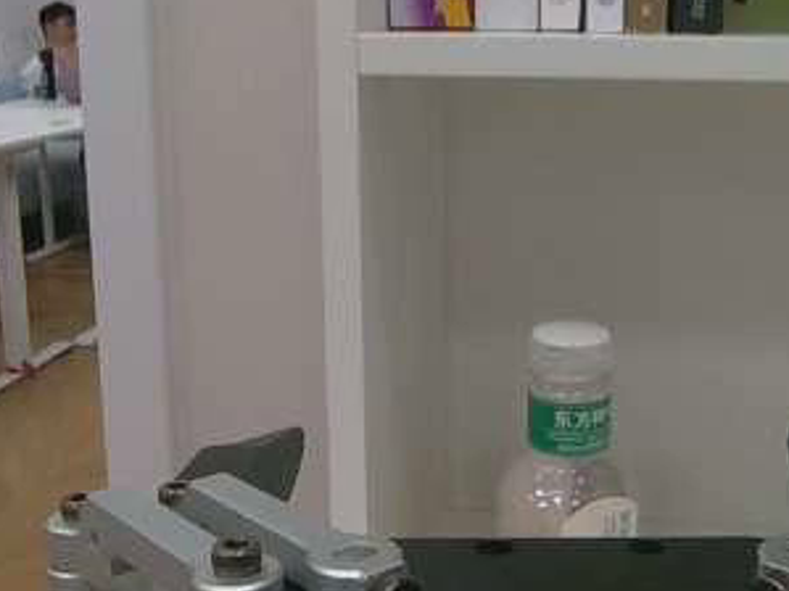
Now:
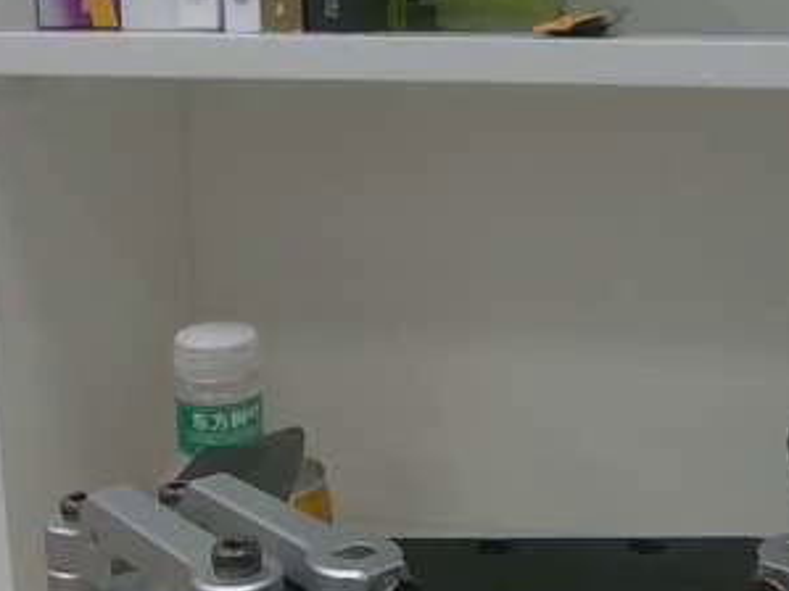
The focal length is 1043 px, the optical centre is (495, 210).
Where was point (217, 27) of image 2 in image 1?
[578, 28]
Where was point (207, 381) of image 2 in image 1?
[564, 379]
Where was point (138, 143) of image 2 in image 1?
[425, 143]
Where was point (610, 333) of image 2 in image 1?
out of view
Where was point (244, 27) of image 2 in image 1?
[606, 28]
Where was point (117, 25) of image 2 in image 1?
[471, 25]
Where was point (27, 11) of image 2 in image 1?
[380, 12]
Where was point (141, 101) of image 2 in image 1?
[429, 101]
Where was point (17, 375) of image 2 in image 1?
[374, 374]
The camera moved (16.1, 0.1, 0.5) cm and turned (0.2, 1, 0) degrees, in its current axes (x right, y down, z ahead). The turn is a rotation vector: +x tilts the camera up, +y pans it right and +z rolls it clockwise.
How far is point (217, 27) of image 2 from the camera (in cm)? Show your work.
In image 1: (578, 28)
Lens distortion: small
With the camera's turn undone = (578, 28) rotated by (-0.2, -1, 0) degrees = (560, 32)
Disparity in x = 560 - 217 = 343 px
Pixels from centre = 560 - 495 = 65 px
Depth = (focal length * move right - pixels from centre * move ahead) / disparity = (1043 * 16.1 - 65 * 0.5) / 343 = (16792.3 - 32.5) / 343 = 16759.8 / 343 = 48.9 cm
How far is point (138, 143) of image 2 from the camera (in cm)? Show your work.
In image 1: (425, 143)
Lens distortion: small
With the camera's turn undone = (425, 143) rotated by (-0.2, -1, 0) degrees = (407, 147)
Disparity in x = 407 - 138 = 269 px
Pixels from centre = 407 - 495 = -88 px
Depth = (focal length * move right - pixels from centre * move ahead) / disparity = (1043 * 16.1 - (-88) * 0.5) / 269 = (16792.3 - (-44)) / 269 = 16836.3 / 269 = 62.6 cm
